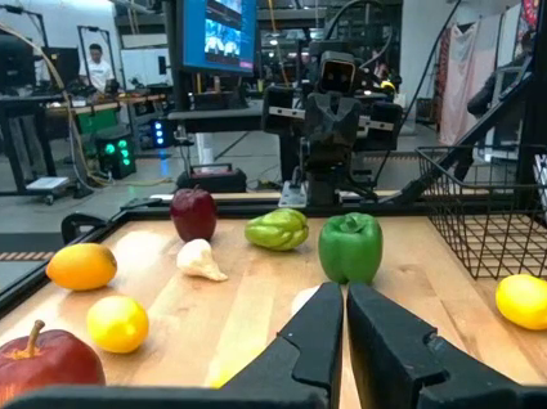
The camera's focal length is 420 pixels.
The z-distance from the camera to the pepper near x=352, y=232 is 48.5cm.
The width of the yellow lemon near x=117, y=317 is 5.7cm.
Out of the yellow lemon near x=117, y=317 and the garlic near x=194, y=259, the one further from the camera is the garlic.
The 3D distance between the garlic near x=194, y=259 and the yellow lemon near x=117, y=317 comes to 15.9cm.
